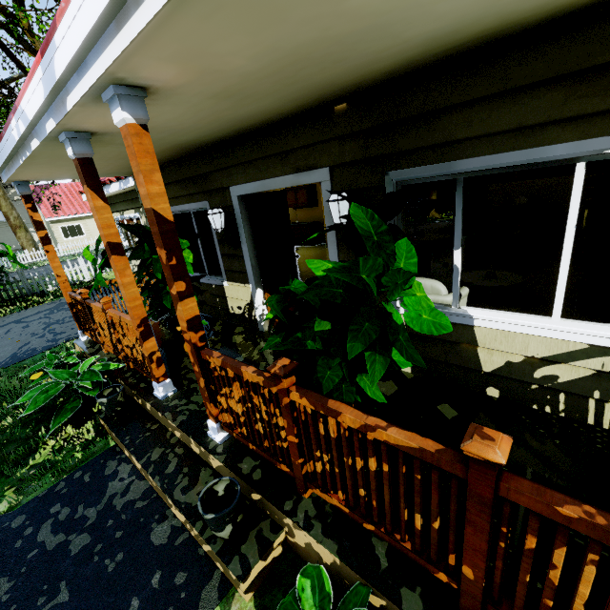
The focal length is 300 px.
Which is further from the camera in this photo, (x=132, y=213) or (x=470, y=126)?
(x=132, y=213)

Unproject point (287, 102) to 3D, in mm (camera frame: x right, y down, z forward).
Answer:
(-156, -1789, 2693)

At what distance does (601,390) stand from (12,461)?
5951 millimetres

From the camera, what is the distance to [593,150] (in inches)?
75.8

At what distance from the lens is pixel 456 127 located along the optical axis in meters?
2.34

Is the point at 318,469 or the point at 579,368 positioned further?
the point at 579,368

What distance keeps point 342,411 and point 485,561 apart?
2.78 feet

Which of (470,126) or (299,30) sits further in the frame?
(470,126)

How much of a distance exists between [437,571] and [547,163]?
259cm

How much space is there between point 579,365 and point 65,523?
4.56 m

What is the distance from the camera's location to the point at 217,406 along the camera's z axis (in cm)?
275

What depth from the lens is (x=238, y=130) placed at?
3.48 m

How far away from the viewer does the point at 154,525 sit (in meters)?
2.59

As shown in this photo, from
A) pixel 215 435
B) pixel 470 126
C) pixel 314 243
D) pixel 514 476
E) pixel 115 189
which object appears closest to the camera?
pixel 514 476

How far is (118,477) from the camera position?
312 centimetres

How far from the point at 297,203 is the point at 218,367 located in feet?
34.3

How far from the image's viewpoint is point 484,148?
7.47ft

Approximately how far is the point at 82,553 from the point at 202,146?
450cm

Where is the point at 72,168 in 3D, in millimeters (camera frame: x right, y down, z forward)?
(-3305, -1948, 4344)

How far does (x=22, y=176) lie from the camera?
444cm

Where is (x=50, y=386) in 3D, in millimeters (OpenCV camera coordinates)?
(-3271, 1049, 3928)

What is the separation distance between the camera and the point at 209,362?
8.43 ft

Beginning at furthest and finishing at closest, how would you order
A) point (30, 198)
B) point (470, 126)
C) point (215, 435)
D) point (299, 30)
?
point (30, 198), point (215, 435), point (470, 126), point (299, 30)
